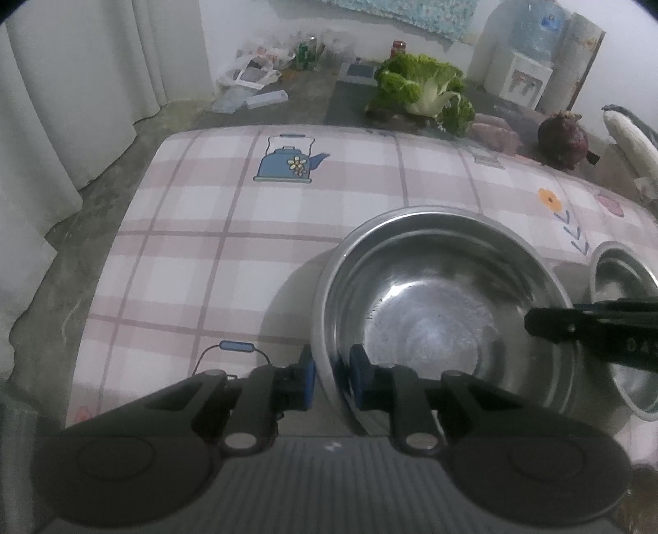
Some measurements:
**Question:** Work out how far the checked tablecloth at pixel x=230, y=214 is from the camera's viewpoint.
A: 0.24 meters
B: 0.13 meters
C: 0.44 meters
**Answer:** A

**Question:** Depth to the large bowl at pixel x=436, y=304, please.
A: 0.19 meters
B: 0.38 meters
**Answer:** A

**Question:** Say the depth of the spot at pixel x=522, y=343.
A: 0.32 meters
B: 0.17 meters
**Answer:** B

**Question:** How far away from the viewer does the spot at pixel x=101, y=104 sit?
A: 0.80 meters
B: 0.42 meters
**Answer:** A

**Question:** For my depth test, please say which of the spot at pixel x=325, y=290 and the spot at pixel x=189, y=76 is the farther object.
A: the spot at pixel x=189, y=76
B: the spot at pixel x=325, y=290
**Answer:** A

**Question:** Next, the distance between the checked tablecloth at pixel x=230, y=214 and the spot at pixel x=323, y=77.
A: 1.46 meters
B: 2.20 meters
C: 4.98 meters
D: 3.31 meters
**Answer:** A

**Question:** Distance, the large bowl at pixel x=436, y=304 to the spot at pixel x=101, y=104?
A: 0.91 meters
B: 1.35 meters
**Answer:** B

